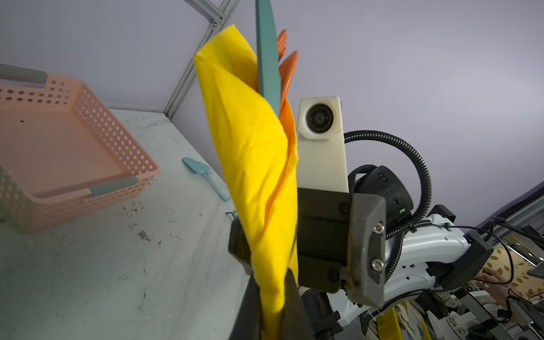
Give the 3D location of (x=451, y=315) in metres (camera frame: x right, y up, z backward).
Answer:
(0.905, -0.686, -1.055)

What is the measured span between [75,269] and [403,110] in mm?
795

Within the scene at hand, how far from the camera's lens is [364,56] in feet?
1.96

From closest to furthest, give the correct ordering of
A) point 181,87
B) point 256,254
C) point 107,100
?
point 256,254
point 107,100
point 181,87

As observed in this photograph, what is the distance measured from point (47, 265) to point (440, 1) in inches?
37.48

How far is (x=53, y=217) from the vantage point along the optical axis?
12.44 inches

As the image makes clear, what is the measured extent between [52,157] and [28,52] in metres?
0.21

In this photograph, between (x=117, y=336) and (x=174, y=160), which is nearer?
(x=117, y=336)

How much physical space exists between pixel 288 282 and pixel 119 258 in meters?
0.41

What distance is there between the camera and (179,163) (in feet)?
2.13

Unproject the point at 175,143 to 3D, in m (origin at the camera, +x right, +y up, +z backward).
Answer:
(-0.330, 0.086, -0.707)

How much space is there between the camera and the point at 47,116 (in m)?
0.45

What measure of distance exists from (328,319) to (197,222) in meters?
0.36

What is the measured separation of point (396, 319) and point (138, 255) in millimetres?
810

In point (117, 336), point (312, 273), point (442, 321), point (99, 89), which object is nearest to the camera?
point (312, 273)

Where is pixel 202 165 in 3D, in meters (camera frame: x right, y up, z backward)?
(-0.230, 0.015, -0.677)

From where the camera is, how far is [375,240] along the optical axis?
0.399 feet

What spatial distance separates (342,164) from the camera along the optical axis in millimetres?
161

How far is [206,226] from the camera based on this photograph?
549 mm

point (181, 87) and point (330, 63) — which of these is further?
point (181, 87)

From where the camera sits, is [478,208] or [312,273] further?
[478,208]

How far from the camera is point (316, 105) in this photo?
0.549ft

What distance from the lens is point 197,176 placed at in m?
0.66
